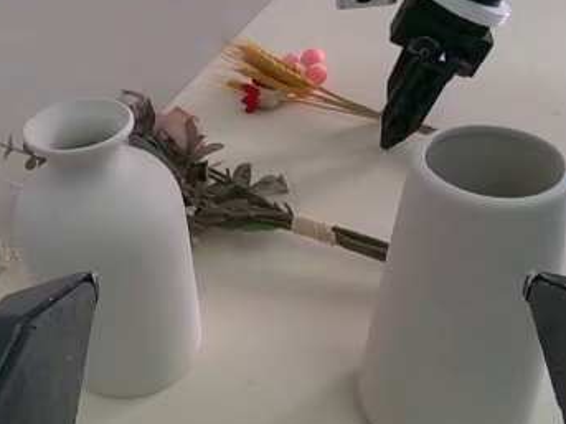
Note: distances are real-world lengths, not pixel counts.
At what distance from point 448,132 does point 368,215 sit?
17.9cm

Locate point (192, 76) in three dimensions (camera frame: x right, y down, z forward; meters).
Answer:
(-0.084, -0.125, 0.609)

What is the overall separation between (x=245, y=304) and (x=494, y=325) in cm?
16.1

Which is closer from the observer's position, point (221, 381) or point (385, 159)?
point (221, 381)

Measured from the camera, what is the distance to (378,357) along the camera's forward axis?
0.898 ft

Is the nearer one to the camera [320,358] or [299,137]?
[320,358]

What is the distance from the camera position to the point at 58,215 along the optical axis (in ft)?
0.853

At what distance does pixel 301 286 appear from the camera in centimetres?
37.7

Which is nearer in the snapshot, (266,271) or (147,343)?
(147,343)

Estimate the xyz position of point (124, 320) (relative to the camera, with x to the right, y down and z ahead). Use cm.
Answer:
(-7.1, 4.9, 28.6)

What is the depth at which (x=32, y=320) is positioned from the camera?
0.245 ft

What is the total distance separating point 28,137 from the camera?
0.261m

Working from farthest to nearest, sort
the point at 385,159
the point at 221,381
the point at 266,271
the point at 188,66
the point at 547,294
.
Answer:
1. the point at 188,66
2. the point at 385,159
3. the point at 266,271
4. the point at 221,381
5. the point at 547,294

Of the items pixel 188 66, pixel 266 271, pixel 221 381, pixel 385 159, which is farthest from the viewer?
pixel 188 66

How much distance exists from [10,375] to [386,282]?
0.208 meters

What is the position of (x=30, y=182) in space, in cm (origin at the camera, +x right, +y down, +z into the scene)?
(-10.7, -1.2, 27.1)

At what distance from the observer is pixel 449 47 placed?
0.447 m

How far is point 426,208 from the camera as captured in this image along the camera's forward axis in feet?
0.756

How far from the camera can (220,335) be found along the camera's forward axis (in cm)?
34.8

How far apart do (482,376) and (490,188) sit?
0.074 metres

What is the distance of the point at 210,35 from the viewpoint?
68.3 cm

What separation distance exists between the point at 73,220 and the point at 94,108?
54 millimetres

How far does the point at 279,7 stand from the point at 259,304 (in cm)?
46.6
